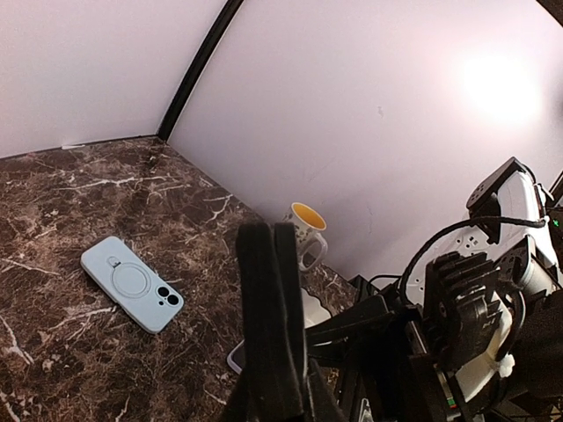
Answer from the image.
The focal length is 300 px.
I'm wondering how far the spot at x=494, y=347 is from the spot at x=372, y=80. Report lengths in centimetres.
67.0 cm.
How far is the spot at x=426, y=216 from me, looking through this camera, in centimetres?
70.8 cm.
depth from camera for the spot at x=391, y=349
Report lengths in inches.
6.9 in.
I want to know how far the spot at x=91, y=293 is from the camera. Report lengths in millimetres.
341 mm.
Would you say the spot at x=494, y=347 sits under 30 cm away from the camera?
Yes.
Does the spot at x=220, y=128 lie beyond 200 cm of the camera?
No.
